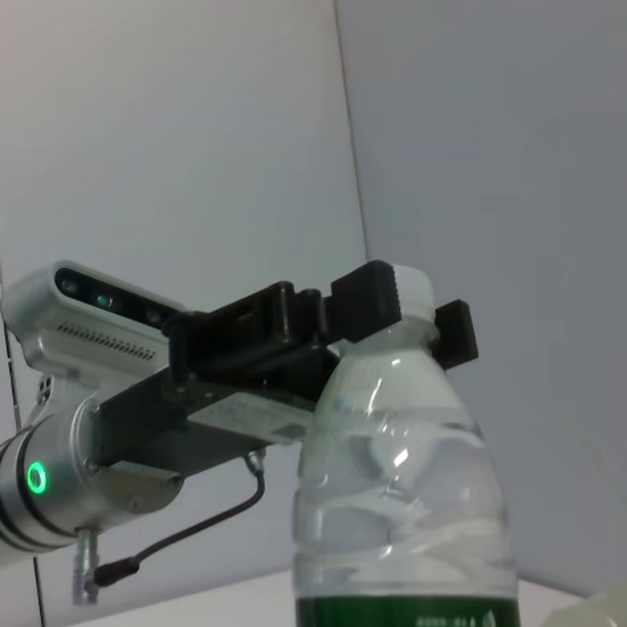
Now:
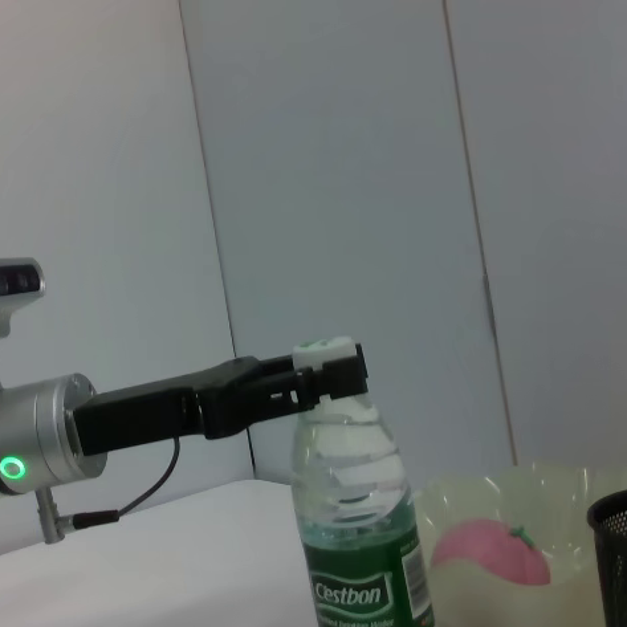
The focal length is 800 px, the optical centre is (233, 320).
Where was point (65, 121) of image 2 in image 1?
[217, 162]
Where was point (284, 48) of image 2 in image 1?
[450, 80]
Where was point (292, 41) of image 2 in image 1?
[459, 72]
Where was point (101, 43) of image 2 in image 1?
[256, 81]
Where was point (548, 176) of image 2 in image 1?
out of view
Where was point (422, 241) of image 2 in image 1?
[611, 294]
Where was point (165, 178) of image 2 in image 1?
[317, 218]
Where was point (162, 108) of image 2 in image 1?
[316, 145]
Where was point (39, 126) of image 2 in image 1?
[191, 168]
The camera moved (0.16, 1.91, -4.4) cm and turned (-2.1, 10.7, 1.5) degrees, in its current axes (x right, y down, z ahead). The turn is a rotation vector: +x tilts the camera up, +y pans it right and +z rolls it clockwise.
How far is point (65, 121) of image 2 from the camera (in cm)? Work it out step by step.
In image 1: (217, 162)
Lens distortion: small
Corrected for the turn = (217, 162) rotated by (2.1, -10.7, -1.5) degrees = (60, 130)
Disparity in y = 130 - 121 = 9 px, too small to triangulate
Depth by eye ≈ 87.9 cm
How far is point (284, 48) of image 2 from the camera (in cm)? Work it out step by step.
In image 1: (450, 80)
Lens distortion: small
Corrected for the turn = (450, 80) rotated by (2.1, -10.7, -1.5) degrees = (291, 52)
Disparity in x = 291 - 284 = 7 px, too small to triangulate
Depth by eye ≈ 79.7 cm
